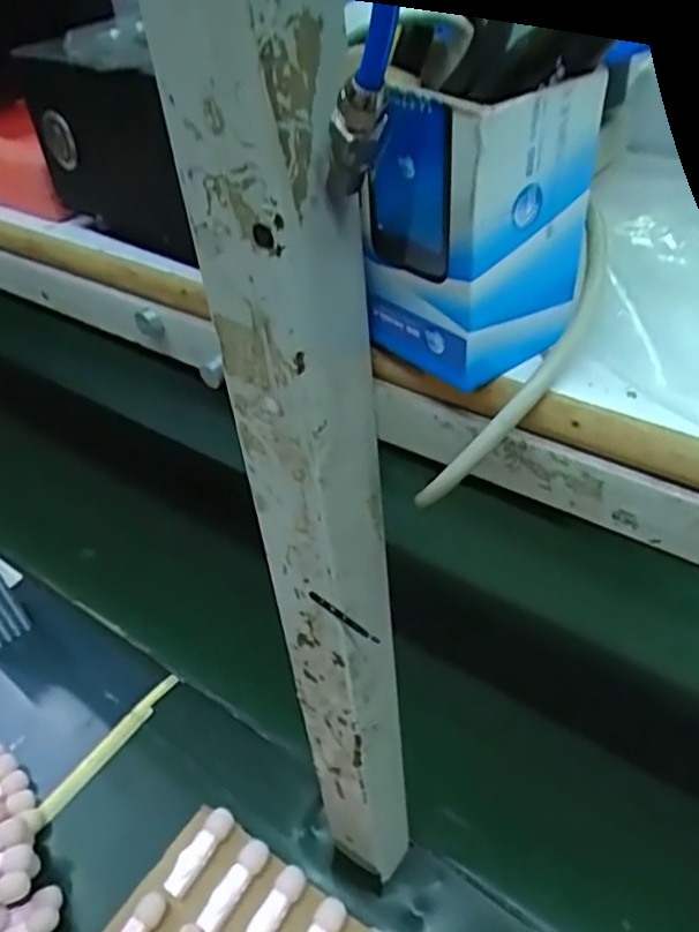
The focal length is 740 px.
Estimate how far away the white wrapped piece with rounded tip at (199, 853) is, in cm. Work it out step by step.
Opposite edges: (229, 811), (168, 894)
Real size ~ 7.6 cm
Size in pixels = sqrt((229 - 168)**2 + (894 - 811)**2) = 103 px
Depth = focal length * real size / size in pixels = 740 * 7.6 / 103 = 54.6 cm
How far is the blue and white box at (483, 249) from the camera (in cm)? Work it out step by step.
Opposite edges: (463, 98), (463, 391)
Real size ~ 9.4 cm
Size in pixels = 391 - 98 = 293 px
Depth = focal length * real size / size in pixels = 740 * 9.4 / 293 = 23.7 cm
